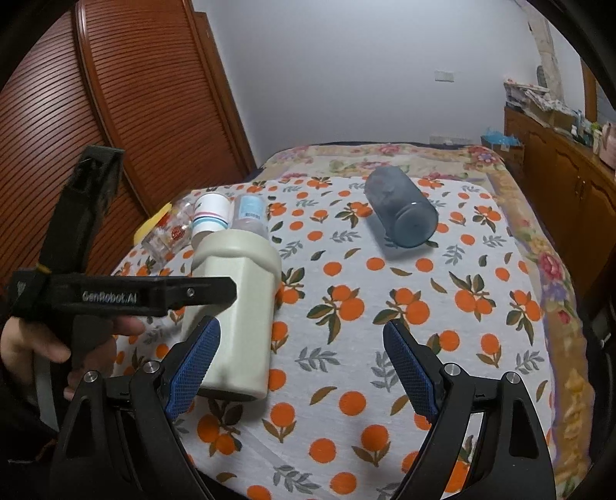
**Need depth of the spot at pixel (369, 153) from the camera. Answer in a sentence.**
Judging by eye, the spot at pixel (369, 153) is 1184 mm from the camera.

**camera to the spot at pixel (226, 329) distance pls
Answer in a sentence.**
The spot at pixel (226, 329) is at a depth of 153 mm.

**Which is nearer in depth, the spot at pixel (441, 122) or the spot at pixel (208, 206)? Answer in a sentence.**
Of the spot at pixel (441, 122) and the spot at pixel (208, 206), the shallower in depth is the spot at pixel (208, 206).

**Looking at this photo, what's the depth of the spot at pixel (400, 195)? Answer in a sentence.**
The spot at pixel (400, 195) is at a depth of 240 mm.

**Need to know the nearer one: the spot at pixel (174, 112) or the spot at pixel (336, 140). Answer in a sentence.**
Looking at the spot at pixel (174, 112) and the spot at pixel (336, 140), what sits nearer the lens is the spot at pixel (174, 112).

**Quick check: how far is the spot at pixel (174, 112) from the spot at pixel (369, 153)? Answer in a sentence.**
The 3D distance between the spot at pixel (174, 112) and the spot at pixel (369, 153) comes to 1038 mm.

